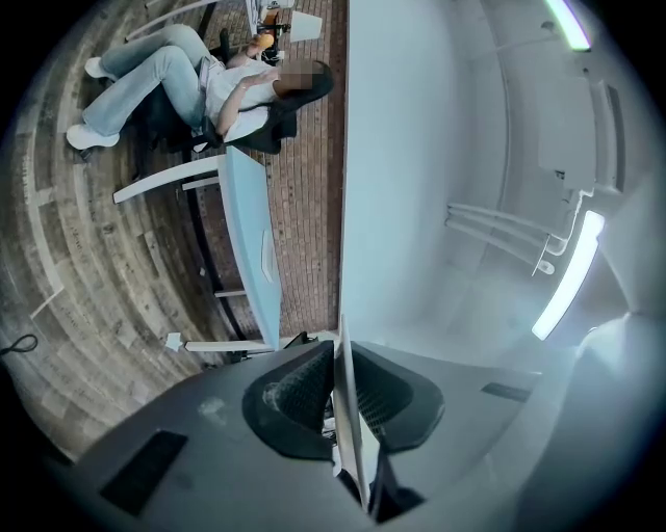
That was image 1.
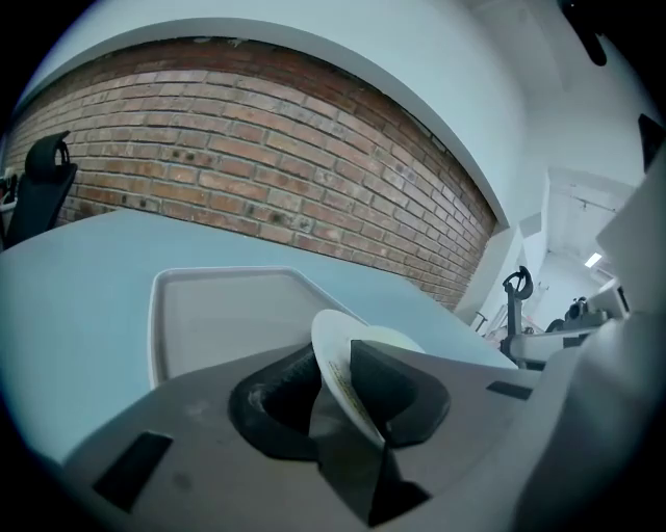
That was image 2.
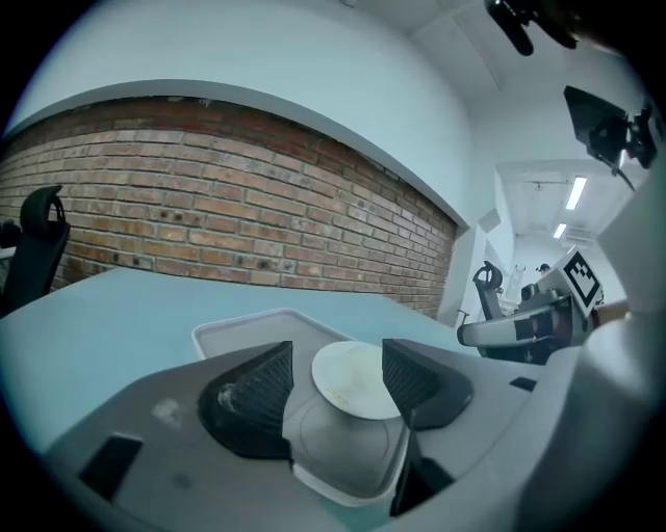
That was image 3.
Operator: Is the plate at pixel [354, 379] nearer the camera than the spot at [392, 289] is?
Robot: Yes
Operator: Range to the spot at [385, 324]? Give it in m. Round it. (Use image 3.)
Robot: 0.4 m
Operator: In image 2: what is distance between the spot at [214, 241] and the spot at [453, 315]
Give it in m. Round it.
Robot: 0.7 m
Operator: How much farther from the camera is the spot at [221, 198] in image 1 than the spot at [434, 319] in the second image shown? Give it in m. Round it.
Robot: 0.7 m
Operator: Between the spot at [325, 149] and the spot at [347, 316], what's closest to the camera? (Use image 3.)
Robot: The spot at [347, 316]
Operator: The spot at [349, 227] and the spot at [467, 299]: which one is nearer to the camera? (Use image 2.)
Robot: The spot at [349, 227]
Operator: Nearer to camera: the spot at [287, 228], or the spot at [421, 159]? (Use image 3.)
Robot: The spot at [287, 228]
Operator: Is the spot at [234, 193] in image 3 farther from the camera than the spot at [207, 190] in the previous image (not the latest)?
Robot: Yes
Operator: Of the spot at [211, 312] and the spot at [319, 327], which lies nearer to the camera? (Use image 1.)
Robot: The spot at [211, 312]
